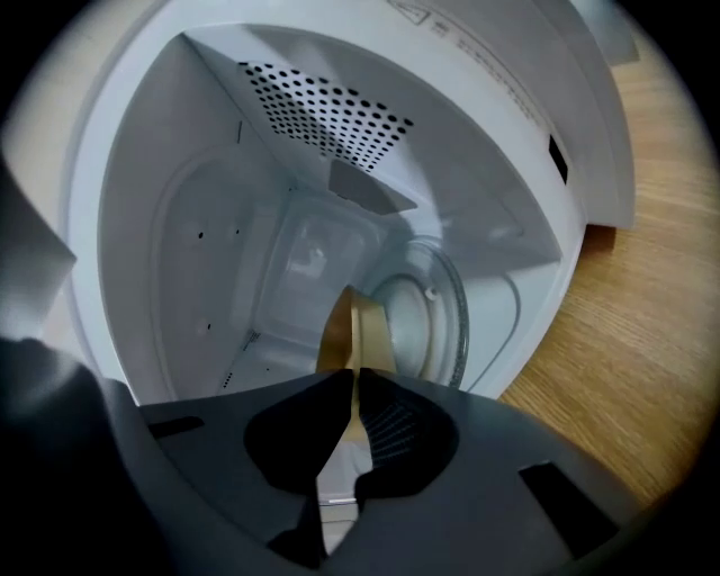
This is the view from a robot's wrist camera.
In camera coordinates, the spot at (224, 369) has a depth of 216mm.
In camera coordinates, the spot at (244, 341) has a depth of 297mm.
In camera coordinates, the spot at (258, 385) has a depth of 242mm.
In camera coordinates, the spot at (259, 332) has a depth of 335mm.
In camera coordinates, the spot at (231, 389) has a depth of 202mm.
